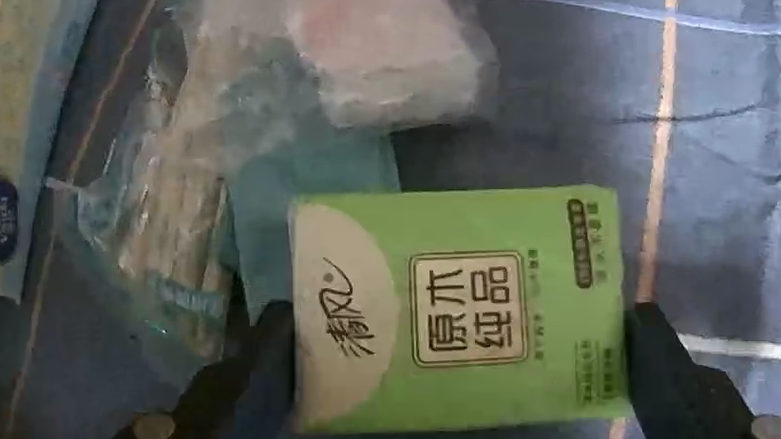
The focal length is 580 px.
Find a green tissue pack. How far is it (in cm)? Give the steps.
Pixel: (439, 309)
Edges: (295, 315), (621, 303)
Span in the image = √((621 − 295)² + (315 − 303)²) = 326 px
Physical span ≈ 6.4 cm
Depth = focal length × physical span / span in the image = 580 × 6.4 / 326 = 11.4 cm
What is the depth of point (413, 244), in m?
0.113
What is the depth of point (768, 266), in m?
0.133
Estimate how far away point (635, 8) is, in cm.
16.6
